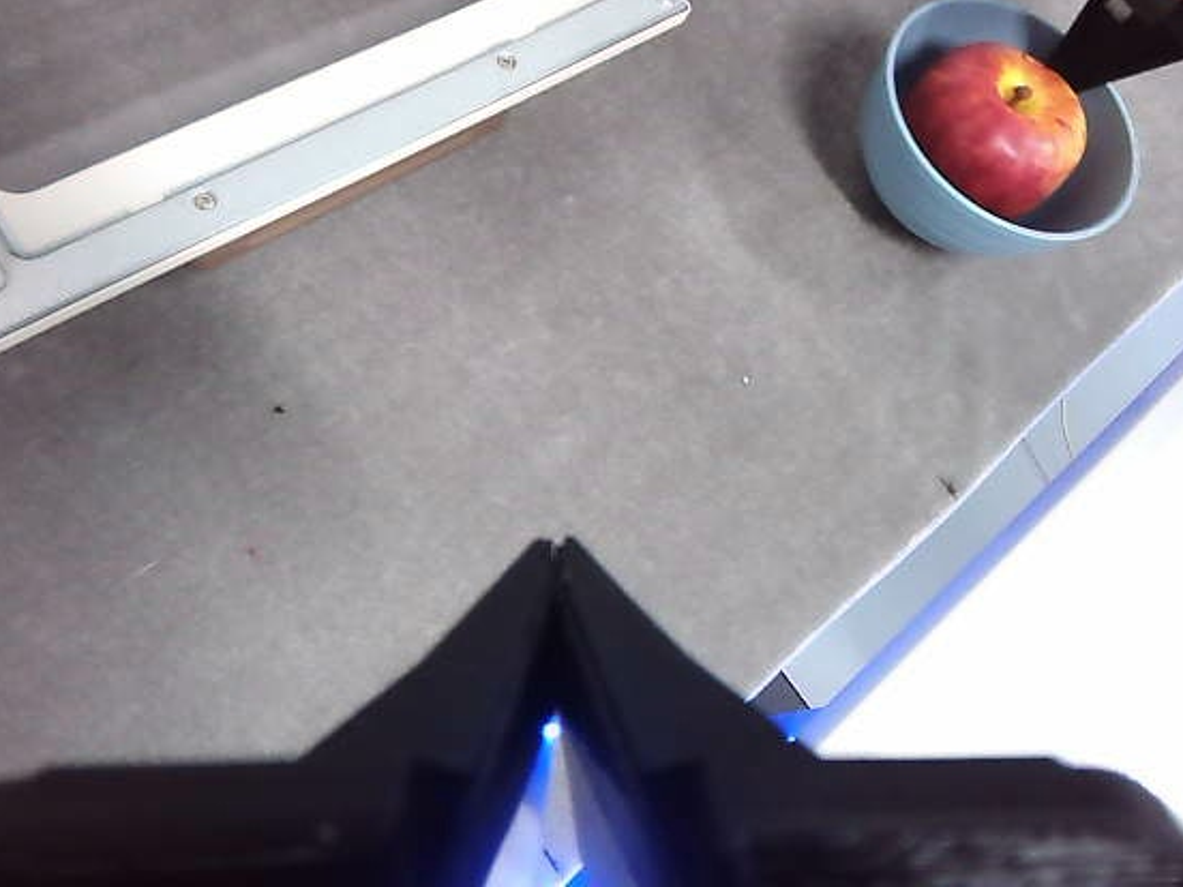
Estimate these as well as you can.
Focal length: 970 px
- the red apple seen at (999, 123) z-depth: 0.402 m
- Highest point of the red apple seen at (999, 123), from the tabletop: 0.064 m
